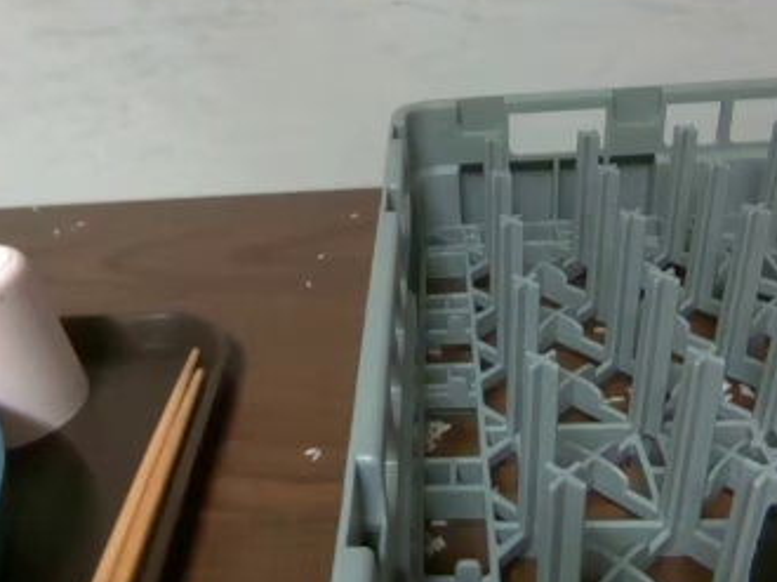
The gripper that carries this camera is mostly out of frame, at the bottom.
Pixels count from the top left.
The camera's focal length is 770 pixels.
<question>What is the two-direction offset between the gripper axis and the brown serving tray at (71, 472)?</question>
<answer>It's 5.5 inches to the left and 6.0 inches down in the gripper's frame.</answer>
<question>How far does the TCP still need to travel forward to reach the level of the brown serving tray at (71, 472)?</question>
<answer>About 8.6 inches along the axis.</answer>
